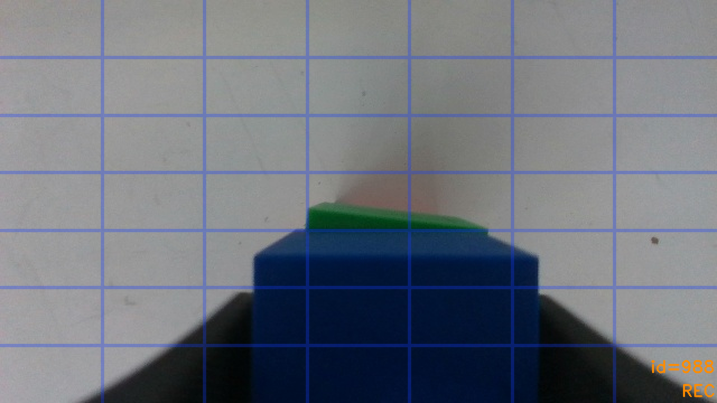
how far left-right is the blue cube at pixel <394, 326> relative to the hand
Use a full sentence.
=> To be in line with the blue cube at pixel <394, 326>, the fingertips should slide 0.2 centimeters to the right.
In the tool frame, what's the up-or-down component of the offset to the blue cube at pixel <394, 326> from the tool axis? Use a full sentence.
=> For the arm to point straight at the blue cube at pixel <394, 326>, its up/down shift in the gripper's own frame is 1.0 centimeters up.
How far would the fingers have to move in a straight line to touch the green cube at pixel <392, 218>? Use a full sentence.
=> The green cube at pixel <392, 218> lies roughly 9.9 centimeters from the fingertips.
